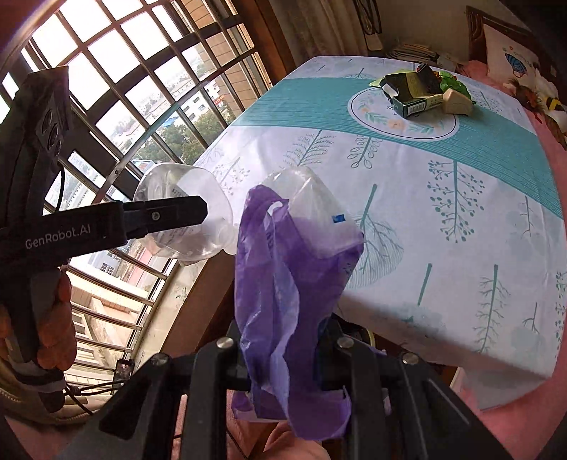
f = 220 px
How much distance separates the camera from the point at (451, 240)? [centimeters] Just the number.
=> 17.6
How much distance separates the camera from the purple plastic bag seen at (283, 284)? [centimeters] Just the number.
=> 7.9
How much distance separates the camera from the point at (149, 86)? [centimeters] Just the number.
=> 43.9
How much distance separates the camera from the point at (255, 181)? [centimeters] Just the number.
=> 30.4
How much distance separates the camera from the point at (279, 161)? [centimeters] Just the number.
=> 31.1
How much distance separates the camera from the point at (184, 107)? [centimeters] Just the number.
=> 56.4
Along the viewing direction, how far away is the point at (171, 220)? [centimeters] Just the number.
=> 11.3
